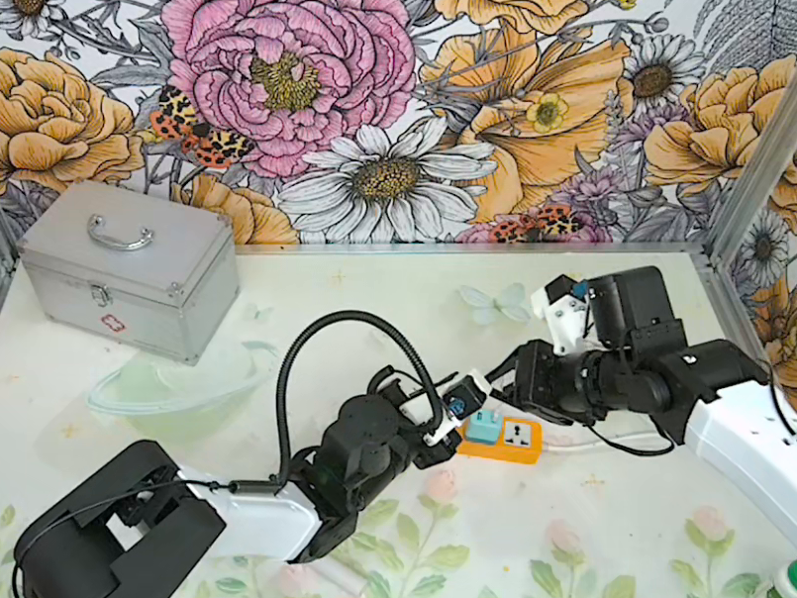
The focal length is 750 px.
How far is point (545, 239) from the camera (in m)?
1.282
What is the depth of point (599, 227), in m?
1.263
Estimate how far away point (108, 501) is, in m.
0.510
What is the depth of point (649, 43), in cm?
99.8
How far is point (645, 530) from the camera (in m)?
0.932
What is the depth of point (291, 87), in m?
1.045
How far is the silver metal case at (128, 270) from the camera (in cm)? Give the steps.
True size ≈ 20.6 cm
Edge pixels: (116, 341), (140, 199)
Size in pixels = √((140 - 116)² + (341 - 199)²) = 144 px
Distance from the camera = focal length × true size / size in pixels = 750 × 20.6 / 144 = 107.3 cm
